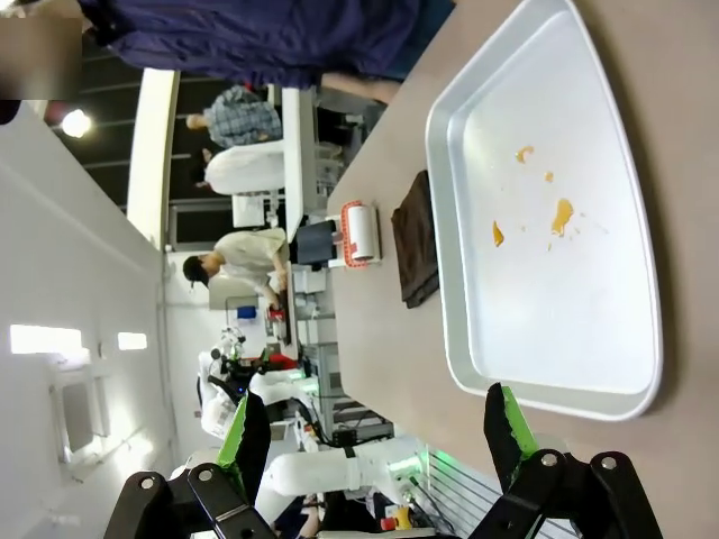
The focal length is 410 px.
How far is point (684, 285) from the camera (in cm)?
20.6
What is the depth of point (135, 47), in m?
0.587
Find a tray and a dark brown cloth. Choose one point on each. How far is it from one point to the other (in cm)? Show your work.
Tray: pixel (551, 313), depth ≈ 34.3 cm
Dark brown cloth: pixel (412, 225), depth ≈ 62.9 cm
Difference in the image plane ≈ 14.5 cm
Depth difference = 62.9 - 34.3 = 28.6 cm
Distance = √(difference in the image plane² + depth difference²) = √(14.5² + 28.6²) = 32.1 cm
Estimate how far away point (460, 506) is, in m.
0.789
